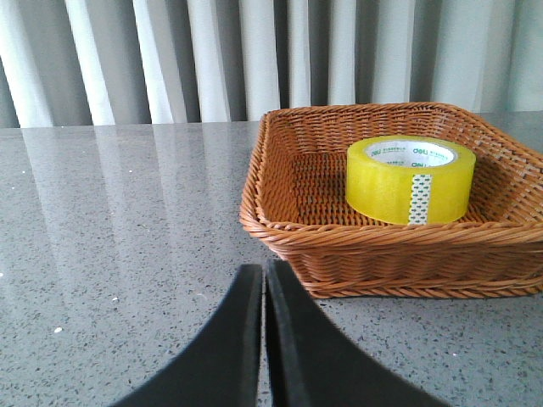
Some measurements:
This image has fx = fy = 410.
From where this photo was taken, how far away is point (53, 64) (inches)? It's roughly 30.4 inches from the lens.
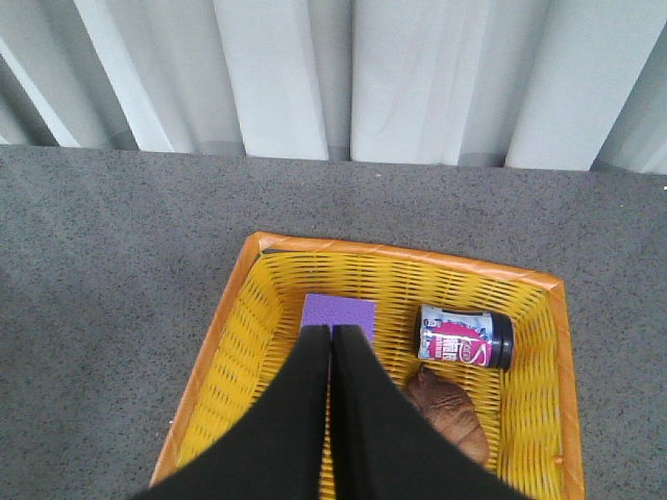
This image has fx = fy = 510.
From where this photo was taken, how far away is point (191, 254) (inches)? It's roughly 21.5 inches from the lens.
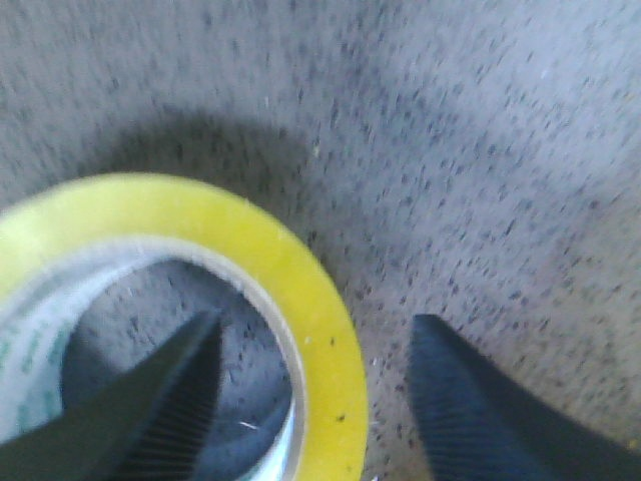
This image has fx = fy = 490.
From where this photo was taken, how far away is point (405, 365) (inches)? It's roughly 6.5 inches from the lens.
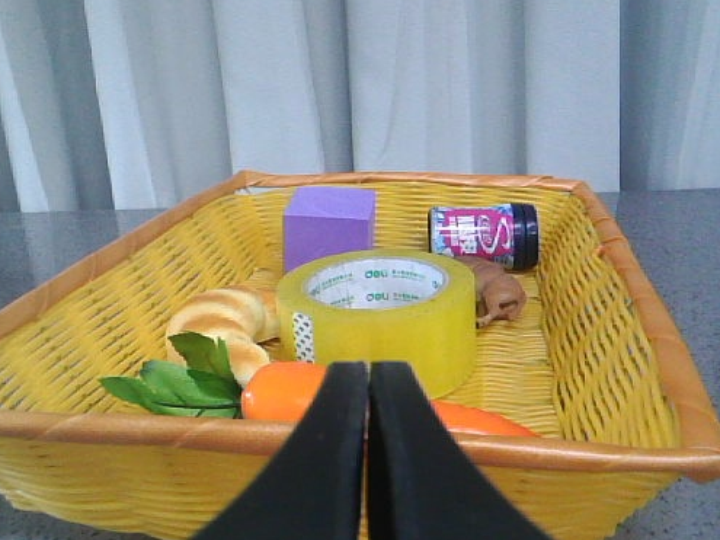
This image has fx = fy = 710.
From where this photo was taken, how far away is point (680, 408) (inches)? It's roughly 9.3 inches from the lens.
